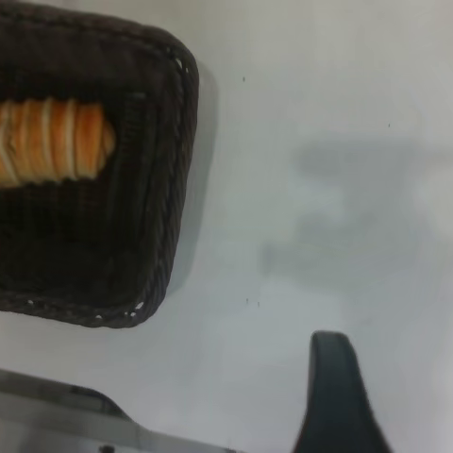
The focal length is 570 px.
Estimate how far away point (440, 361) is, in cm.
46.8
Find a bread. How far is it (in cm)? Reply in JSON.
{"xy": [20, 143], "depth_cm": 41.6}
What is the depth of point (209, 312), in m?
0.479
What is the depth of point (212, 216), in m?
0.471
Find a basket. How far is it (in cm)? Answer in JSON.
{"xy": [167, 189], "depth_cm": 37.2}
